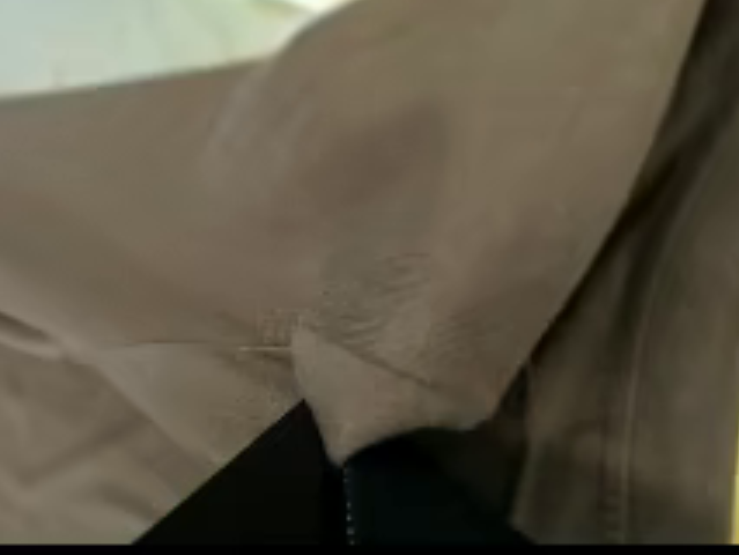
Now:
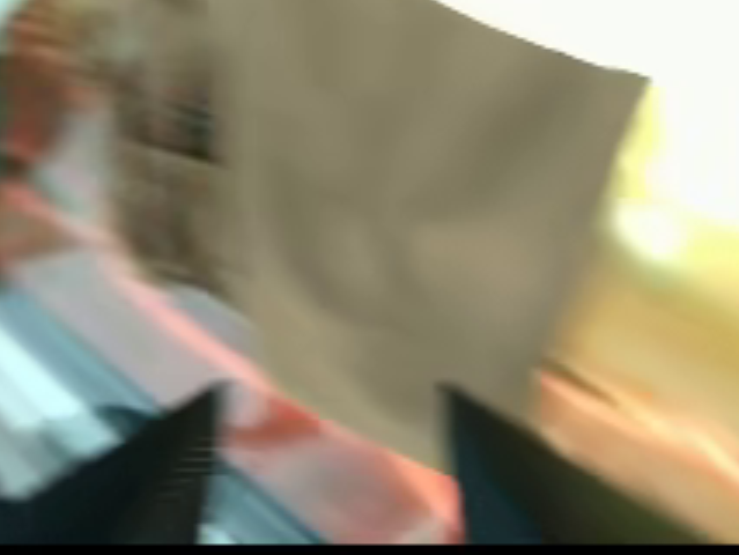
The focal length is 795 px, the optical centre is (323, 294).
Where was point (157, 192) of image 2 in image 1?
out of view
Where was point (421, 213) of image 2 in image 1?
out of view
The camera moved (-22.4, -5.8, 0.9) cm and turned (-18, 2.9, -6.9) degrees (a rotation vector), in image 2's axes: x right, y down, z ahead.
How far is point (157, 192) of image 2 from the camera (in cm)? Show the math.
Same point in image 1: out of view, so can't triangulate
Depth ≈ 47.6 cm
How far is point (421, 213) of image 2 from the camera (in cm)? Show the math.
Same point in image 1: out of view, so can't triangulate
Depth ≈ 35.0 cm
